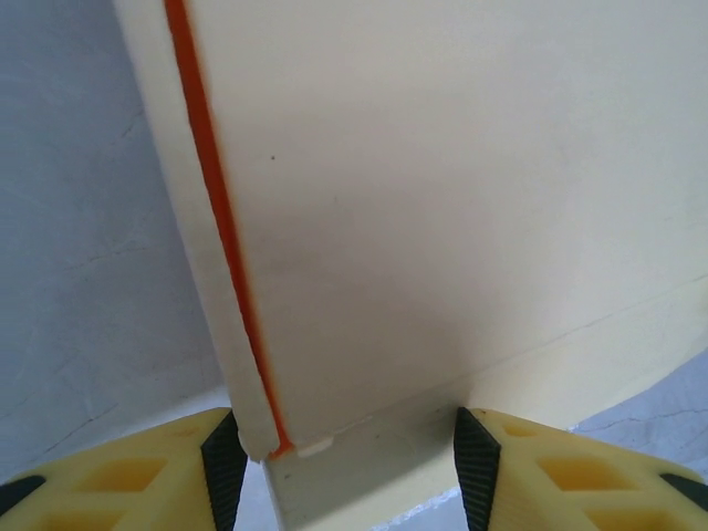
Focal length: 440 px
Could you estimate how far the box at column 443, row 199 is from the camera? 9.5 cm
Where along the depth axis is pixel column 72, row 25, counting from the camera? 8.5 cm
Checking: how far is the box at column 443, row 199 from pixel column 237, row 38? 5.1 cm
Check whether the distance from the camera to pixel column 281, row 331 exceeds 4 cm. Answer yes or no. Yes
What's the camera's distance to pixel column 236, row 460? 8.5 cm
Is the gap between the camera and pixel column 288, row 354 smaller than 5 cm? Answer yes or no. No
